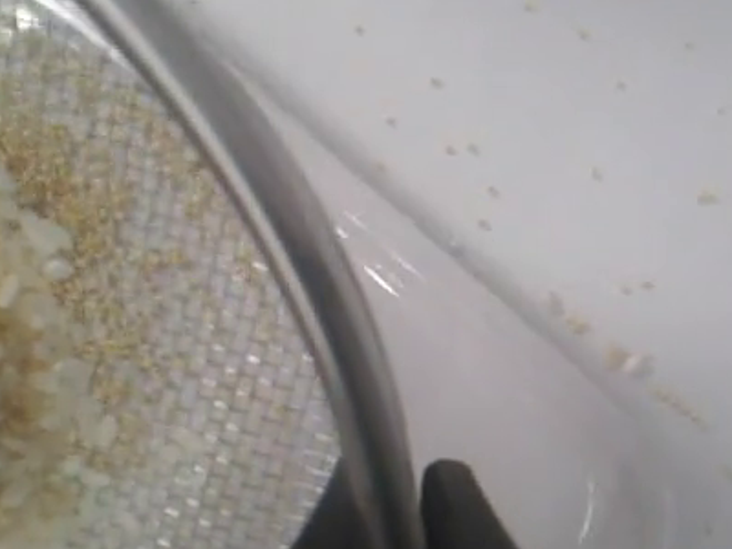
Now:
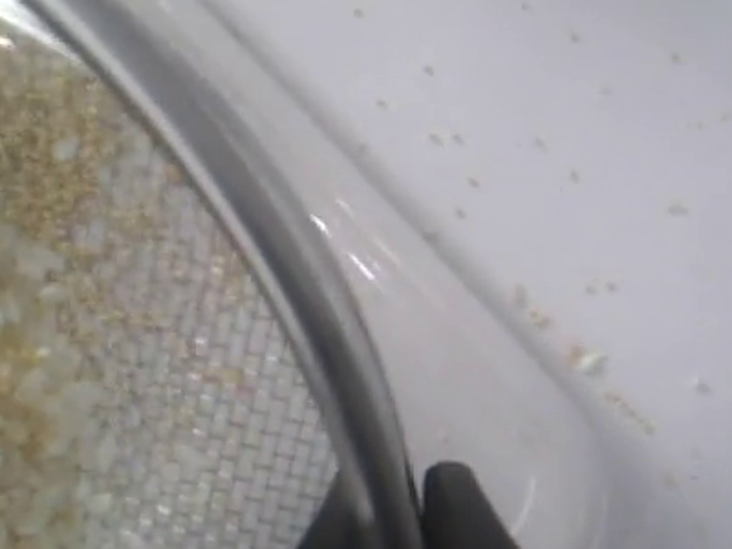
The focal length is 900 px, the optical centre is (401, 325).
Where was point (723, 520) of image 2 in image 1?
out of view
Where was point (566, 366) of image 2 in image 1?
[608, 370]
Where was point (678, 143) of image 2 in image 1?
[701, 128]
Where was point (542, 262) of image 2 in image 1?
[573, 265]
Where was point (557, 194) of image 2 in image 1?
[581, 194]
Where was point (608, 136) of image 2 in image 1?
[628, 129]
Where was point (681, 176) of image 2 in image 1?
[709, 162]
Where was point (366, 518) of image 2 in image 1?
moved
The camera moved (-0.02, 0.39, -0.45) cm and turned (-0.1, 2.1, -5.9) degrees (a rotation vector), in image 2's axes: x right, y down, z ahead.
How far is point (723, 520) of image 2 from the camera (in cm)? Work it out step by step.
Same point in image 1: out of view, so can't triangulate
Depth ~ 19.1 cm
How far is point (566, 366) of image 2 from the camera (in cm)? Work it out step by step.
Same point in image 1: (608, 370)
Lens distortion: small
Without the rotation = (608, 370) rotated by (0.1, -2.1, 5.9) degrees = (568, 387)
Disparity in y = 387 - 366 = 21 px
Pixels from centre = 387 - 325 = 62 px
Depth = (focal length * move down - pixels from centre * move ahead) / disparity = (900 * 0.39 - 62 * (-0.45)) / 21 = (351 - (-27.9)) / 21 = 378.9 / 21 = 18.0 cm
